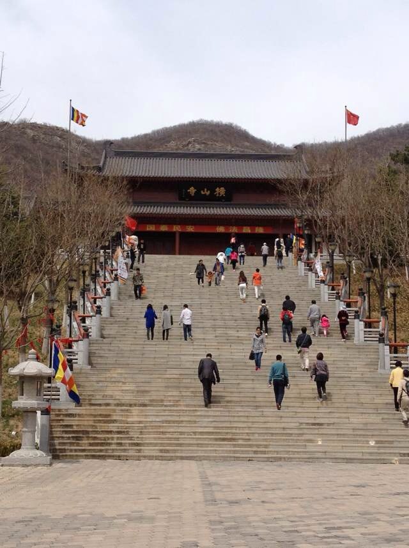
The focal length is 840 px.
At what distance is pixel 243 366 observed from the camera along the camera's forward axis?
24234 millimetres

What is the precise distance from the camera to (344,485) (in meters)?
13.2

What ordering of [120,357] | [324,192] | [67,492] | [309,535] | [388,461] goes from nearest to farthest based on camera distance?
[309,535] < [67,492] < [388,461] < [120,357] < [324,192]

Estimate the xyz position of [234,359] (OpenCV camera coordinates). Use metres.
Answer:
(0.90, 2.55, 25.00)

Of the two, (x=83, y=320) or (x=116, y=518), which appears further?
(x=83, y=320)

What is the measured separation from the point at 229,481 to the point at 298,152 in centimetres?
4811

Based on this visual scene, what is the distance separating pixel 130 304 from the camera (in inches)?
1225

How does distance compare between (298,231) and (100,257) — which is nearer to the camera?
(100,257)

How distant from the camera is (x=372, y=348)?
86.2 ft

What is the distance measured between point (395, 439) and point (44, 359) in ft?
44.6

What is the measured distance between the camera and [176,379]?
22797 millimetres

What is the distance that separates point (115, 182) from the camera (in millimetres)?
52156

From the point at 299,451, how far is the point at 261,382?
16.3ft

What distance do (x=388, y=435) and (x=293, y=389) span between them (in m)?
3.74

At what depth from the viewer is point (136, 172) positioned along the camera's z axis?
58.3 m

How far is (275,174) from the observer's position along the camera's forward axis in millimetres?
58719

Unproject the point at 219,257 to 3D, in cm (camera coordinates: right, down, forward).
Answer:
(65, -73, 3628)

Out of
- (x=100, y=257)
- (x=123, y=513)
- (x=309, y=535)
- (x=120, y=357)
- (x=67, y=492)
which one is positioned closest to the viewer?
(x=309, y=535)

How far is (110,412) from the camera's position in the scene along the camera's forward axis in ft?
65.6

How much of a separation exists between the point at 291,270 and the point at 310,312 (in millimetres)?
10853

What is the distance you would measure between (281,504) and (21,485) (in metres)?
4.52

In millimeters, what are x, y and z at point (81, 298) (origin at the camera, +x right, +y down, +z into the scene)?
(-4647, 929, 31891)

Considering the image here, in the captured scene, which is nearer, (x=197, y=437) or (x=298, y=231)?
(x=197, y=437)
